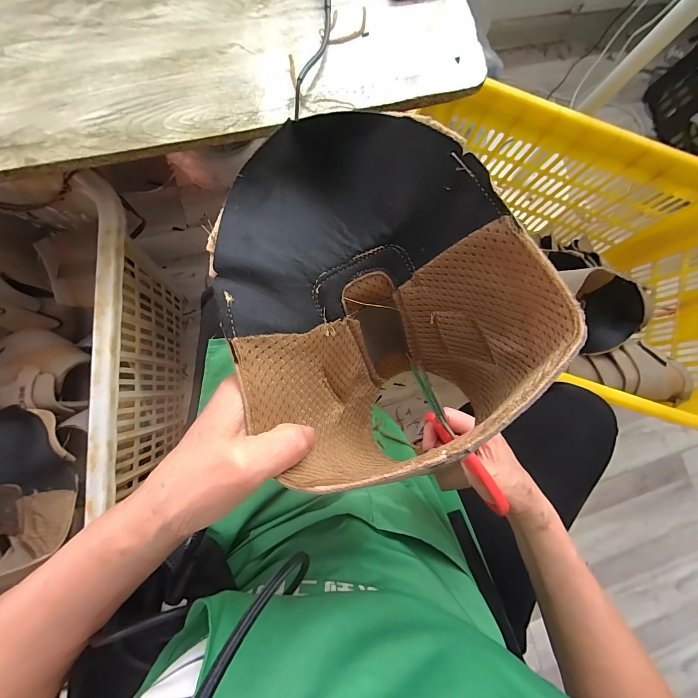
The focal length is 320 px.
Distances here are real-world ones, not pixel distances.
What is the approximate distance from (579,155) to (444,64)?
0.459 meters

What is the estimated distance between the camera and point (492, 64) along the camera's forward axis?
82.7 centimetres

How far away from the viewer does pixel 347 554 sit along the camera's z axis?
295 mm

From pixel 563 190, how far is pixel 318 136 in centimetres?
82.6

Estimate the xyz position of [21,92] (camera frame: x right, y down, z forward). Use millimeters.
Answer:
(-362, -284, 352)

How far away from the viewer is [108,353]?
0.441 metres

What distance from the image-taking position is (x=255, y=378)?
0.175 meters

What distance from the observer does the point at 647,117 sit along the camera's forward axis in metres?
1.158

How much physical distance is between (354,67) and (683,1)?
0.635 meters

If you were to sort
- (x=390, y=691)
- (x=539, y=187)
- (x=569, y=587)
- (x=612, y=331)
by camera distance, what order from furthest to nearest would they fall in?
(x=539, y=187), (x=612, y=331), (x=569, y=587), (x=390, y=691)

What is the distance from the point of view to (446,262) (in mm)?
193

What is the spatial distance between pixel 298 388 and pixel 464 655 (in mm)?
186

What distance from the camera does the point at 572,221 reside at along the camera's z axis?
869mm

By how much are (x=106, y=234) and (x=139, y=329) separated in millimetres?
179

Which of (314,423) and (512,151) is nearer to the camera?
(314,423)

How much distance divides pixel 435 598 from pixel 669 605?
1.171 meters

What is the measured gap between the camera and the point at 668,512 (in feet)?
3.113

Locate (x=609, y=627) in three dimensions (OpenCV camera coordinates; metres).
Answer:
(0.229, 0.244, 0.279)

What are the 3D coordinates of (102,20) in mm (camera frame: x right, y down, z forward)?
(-289, -386, 374)

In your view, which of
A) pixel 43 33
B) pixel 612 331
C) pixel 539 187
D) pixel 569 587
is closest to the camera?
pixel 569 587

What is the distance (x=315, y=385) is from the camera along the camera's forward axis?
0.208 m

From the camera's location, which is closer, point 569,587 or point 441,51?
point 569,587

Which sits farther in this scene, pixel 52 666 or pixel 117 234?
pixel 117 234
